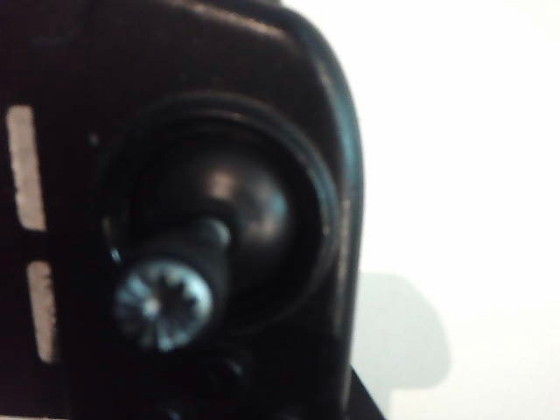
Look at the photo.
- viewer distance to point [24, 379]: 7 cm.
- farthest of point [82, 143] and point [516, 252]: Point [516, 252].
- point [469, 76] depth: 8 cm.
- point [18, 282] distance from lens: 7 cm.
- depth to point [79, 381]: 7 cm.
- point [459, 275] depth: 10 cm.
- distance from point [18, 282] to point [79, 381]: 2 cm.
